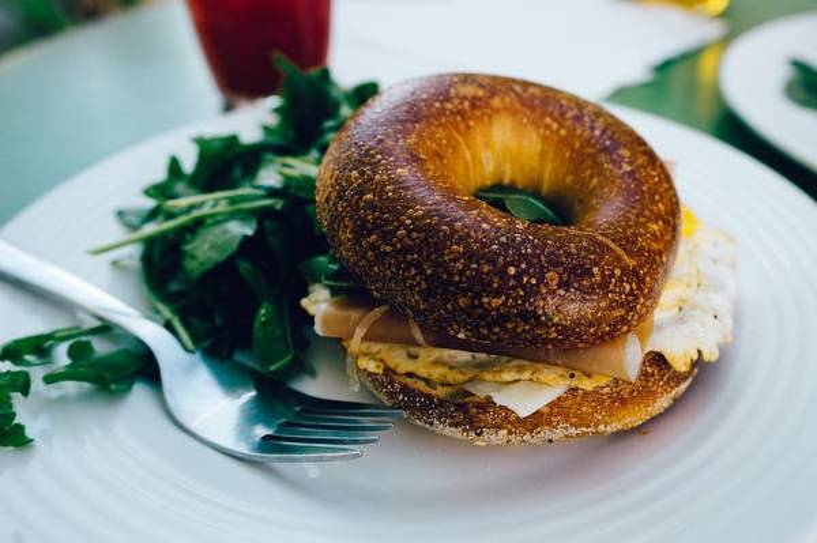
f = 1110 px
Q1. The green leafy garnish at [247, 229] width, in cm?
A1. Around 10.1 centimeters

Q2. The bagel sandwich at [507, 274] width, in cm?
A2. Around 11.9 centimeters

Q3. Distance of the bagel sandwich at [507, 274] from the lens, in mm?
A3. Around 285 millimeters

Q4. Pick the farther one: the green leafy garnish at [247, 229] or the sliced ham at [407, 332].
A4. The green leafy garnish

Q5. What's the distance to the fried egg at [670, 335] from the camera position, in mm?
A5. Around 312 millimeters

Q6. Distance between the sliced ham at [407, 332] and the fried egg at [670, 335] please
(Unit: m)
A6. Around 0.074 meters

